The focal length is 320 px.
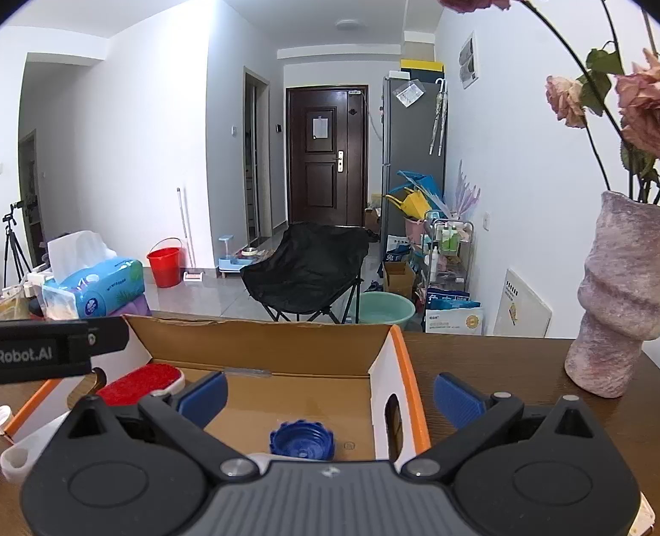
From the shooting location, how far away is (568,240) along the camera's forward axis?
2.456 ft

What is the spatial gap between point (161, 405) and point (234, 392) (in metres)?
0.258

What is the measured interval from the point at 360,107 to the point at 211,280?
305.1cm

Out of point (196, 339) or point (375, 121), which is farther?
point (375, 121)

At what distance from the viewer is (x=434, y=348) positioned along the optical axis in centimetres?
38.8

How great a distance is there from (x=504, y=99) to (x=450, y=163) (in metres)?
1.181

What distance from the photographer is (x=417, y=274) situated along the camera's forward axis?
2.072 meters

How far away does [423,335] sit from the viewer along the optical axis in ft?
1.385

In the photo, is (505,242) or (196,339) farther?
(505,242)

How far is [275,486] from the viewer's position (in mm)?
46

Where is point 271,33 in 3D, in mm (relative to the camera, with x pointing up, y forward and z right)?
(2896, 3053, -702)

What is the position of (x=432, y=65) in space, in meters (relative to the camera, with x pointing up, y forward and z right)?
(1.871, 2.354, 0.910)

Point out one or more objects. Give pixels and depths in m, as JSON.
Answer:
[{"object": "blue bottle cap", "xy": [302, 439], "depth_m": 0.233}]

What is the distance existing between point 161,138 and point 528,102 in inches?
104.57

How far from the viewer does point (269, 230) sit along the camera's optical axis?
3.842m

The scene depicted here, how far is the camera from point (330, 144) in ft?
13.874

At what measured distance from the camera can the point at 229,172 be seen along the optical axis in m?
2.823

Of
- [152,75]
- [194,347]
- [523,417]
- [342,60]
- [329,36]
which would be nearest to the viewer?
[523,417]
